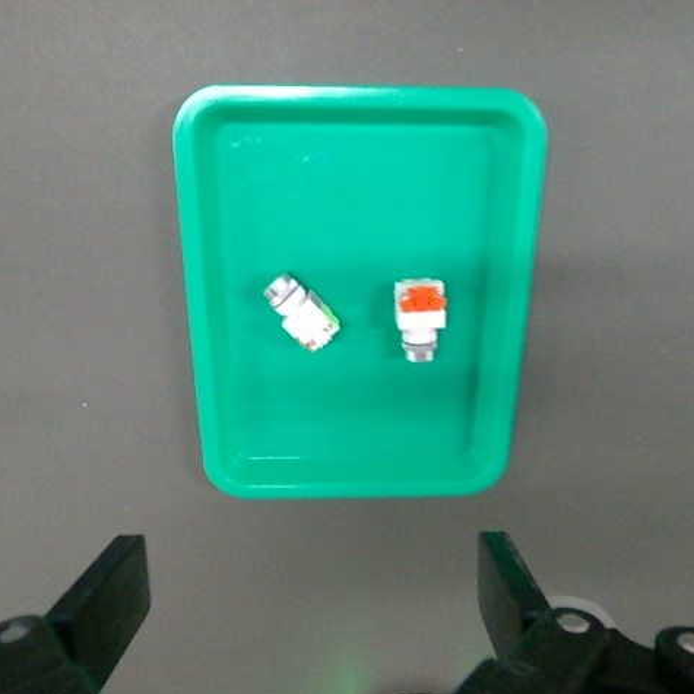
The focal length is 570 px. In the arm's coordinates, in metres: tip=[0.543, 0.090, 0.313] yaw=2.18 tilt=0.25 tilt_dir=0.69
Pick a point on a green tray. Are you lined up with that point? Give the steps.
Green tray: pixel (354, 190)
Where the gripper would land: (328, 314)
Gap right in the picture ≈ 0.022 m
Gap up in the picture ≈ 0.091 m
Picture right, in the arm's axes = (cos(yaw), sin(yaw)) = (cos(2.18), sin(2.18)) = (-0.572, 0.820)
Picture up, in the arm's axes = (-sin(yaw), cos(yaw)) = (-0.820, -0.572)
Move = gap right × picture right + gap up × picture up = 0.022 × (-0.572, 0.820) + 0.091 × (-0.820, -0.572) = (-0.087, -0.034) m
Goal = tip + move = (0.543, 0.090) + (-0.087, -0.034) = (0.456, 0.056) m
Distance to move = √((-0.087)² + (-0.034)²) = 0.093 m
Lined up (within 0.02 m)? 0.093 ≥ 0.02, so no
